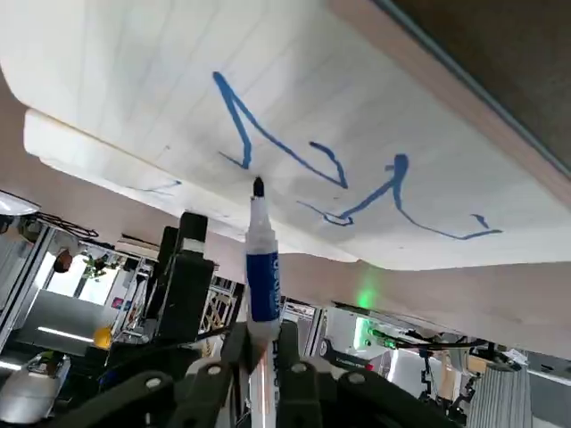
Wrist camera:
Question: What is the depth separation between the spot at pixel (x=524, y=166) and the spot at pixel (x=447, y=215), the farther of the two?
Answer: 4.2 centimeters

Question: What's the depth of the spot at pixel (x=399, y=119) in this frame?
Answer: 9.0 centimeters

Question: Find the depth of the spot at pixel (x=186, y=407).
Answer: 8.4 centimeters

Question: In terms of depth, which comes first from the camera: the spot at pixel (x=267, y=218) or the spot at pixel (x=65, y=144)?
Answer: The spot at pixel (x=267, y=218)

Question: Along the viewing direction, how far away is the spot at pixel (x=182, y=142)?
Answer: 14.1 centimeters

